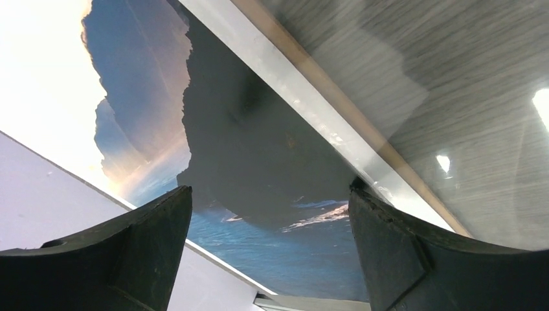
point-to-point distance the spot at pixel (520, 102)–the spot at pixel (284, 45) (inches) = 3
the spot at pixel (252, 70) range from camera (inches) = 5
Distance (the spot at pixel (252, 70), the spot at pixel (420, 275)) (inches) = 4
